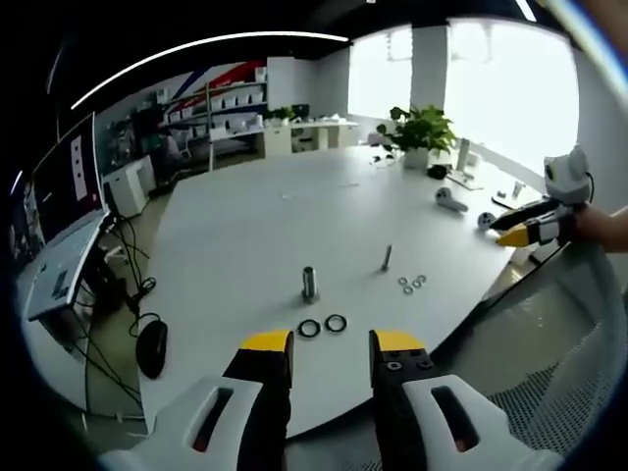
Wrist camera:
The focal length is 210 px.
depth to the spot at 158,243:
456 mm.
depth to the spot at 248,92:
3786 mm.
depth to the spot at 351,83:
3273 mm.
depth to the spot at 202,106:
3438 mm.
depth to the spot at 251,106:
3961 mm.
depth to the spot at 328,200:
646 mm.
